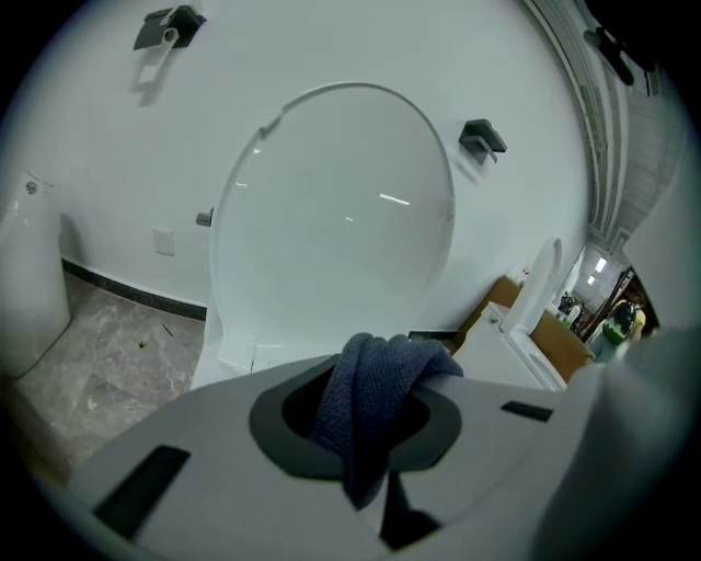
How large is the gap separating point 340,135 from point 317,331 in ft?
0.906

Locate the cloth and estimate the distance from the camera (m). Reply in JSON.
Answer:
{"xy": [378, 405], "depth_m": 0.061}

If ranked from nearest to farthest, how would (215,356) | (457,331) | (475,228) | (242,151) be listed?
(242,151) → (215,356) → (475,228) → (457,331)

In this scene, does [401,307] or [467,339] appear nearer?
[401,307]

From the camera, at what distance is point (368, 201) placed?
0.206 m

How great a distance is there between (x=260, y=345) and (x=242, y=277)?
0.337 ft

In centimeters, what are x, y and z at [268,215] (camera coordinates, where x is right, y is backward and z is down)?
(-9.4, -17.5, -7.2)

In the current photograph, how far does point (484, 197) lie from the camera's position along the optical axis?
0.590 m

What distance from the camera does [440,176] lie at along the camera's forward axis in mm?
222

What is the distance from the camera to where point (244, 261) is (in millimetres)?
182

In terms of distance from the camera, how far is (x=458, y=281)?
83.5 cm

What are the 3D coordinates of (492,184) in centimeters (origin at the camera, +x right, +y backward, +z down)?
(65.4, -56.0, -42.6)

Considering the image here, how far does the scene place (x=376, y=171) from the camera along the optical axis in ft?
0.637

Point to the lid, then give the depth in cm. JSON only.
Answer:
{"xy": [340, 230], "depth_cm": 20.9}

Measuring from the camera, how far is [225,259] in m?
0.172

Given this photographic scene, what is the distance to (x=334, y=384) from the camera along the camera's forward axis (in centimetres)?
6.8

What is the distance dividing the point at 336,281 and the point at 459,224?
68.6 cm

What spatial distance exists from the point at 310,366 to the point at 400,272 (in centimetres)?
21.2

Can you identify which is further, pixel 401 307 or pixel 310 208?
pixel 401 307
